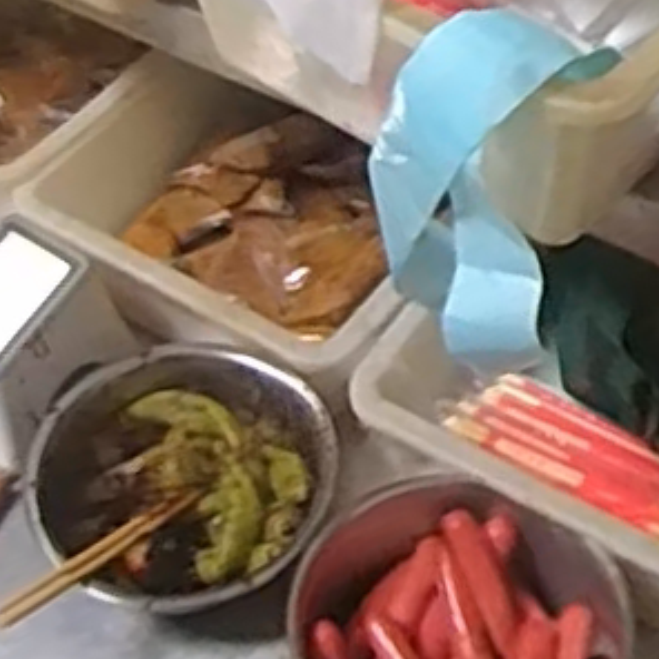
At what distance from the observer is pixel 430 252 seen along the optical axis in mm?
618

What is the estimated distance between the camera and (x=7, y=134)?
1050mm

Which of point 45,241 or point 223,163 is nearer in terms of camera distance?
point 45,241

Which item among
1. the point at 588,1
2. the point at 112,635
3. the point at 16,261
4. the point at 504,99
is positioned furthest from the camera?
the point at 16,261

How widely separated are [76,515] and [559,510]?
0.304 meters

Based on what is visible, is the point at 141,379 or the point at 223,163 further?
the point at 223,163

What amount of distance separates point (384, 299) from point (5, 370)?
0.816 ft

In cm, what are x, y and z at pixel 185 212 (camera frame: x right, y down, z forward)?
(-10.9, -8.9, 98.7)

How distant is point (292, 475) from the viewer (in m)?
0.824

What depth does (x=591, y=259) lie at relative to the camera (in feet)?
2.699

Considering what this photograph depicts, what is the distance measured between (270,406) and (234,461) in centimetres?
4.6

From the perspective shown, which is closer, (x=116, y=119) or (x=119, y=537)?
(x=119, y=537)

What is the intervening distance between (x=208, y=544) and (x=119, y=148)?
30.0cm

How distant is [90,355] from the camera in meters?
0.849

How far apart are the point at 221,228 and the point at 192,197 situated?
42mm

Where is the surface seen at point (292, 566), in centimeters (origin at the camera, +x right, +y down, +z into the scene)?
(-2.2, 13.7, 77.7)

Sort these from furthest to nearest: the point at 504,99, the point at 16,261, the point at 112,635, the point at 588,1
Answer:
the point at 16,261, the point at 112,635, the point at 588,1, the point at 504,99

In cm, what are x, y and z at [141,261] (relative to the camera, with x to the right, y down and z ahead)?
(-12.1, -4.4, 84.0)

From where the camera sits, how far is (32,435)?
33.26 inches

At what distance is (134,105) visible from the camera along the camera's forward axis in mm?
939

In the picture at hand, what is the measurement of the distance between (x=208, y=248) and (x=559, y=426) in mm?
301

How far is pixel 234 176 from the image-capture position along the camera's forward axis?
958mm

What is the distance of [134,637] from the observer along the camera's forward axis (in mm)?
784
